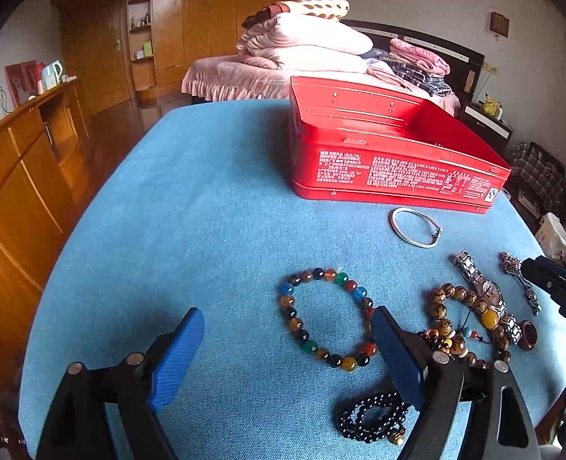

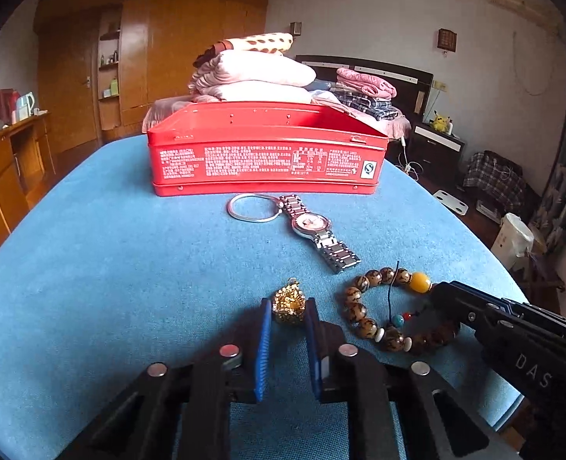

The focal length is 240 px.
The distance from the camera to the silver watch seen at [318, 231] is 17.7 cm.
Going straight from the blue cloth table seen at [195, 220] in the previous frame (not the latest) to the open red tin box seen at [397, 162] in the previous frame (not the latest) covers 17.4 cm.
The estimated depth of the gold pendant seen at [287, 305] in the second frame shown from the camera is 12.5 cm.
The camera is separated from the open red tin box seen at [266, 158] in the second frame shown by 21.8 cm.
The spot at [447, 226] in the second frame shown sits 22.4 cm from the camera.
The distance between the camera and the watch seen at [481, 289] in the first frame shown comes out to 13.7 cm.
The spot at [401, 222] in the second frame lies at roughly 21.7 cm from the camera.
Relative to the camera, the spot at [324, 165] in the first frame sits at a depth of 18.4 cm.
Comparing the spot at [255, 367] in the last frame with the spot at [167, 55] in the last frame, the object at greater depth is the spot at [167, 55] in the last frame.
